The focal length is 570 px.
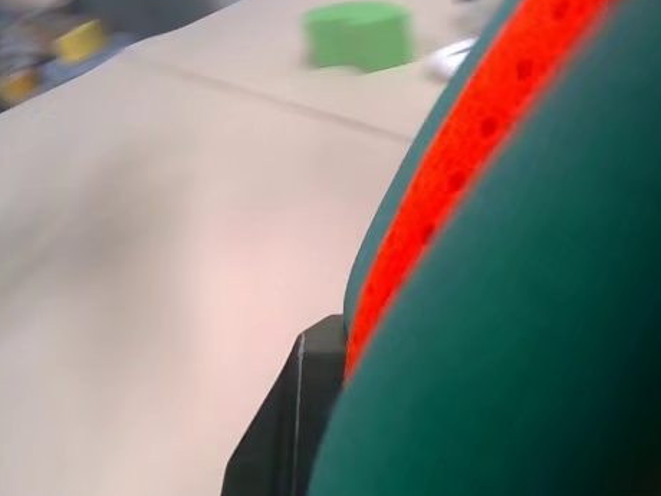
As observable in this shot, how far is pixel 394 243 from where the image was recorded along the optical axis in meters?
0.07

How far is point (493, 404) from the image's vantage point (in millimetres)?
52

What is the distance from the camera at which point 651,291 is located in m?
0.05

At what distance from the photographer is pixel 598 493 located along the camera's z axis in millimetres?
53

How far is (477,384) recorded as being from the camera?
0.05 m

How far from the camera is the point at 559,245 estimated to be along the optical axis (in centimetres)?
5.1

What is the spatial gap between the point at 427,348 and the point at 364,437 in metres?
0.01

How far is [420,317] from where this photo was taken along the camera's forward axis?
0.194ft

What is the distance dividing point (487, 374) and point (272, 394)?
1.26 inches

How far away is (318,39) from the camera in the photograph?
496 millimetres

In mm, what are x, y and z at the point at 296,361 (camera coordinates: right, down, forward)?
(-5, 16, 77)

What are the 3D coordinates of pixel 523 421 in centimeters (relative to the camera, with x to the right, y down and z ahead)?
(1.8, 1.6, 5.1)

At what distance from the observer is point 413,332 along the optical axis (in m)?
0.06

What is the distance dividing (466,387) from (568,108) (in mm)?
28

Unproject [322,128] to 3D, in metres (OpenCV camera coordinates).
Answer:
(-0.006, -0.086, 0.415)
